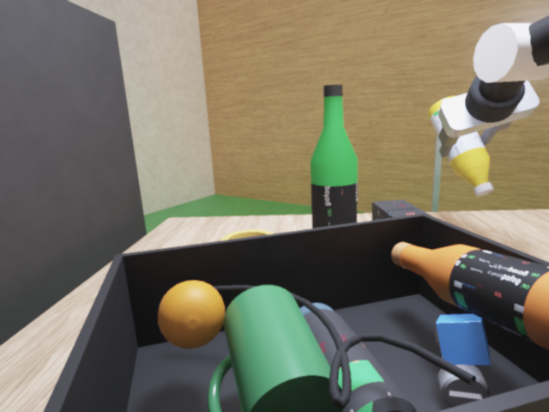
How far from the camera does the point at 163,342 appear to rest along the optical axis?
1.433 feet

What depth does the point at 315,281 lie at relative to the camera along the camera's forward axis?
470mm

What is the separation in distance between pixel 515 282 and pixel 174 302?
27.3 centimetres

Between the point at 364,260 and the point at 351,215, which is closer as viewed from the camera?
the point at 364,260

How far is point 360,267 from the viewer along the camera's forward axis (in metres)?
0.48

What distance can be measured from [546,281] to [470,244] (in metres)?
0.15

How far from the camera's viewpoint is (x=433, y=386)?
34.7 cm

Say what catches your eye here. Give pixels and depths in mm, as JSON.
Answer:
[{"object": "block", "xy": [463, 340], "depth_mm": 315}, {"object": "bottle", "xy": [485, 286], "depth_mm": 298}]

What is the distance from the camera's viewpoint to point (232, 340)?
11.48 inches

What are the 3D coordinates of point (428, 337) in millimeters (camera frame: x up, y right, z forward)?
(-153, 179, 420)

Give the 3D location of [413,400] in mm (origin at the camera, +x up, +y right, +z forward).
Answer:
(-179, 128, 332)

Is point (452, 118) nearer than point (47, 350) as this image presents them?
No

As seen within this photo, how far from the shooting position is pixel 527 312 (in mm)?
262

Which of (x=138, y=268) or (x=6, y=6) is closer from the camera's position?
(x=138, y=268)

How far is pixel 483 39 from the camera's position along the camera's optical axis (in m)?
0.46

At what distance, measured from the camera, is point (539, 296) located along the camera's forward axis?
0.26m

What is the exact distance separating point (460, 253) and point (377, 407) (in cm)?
16.8

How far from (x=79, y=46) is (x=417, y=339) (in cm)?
81.3
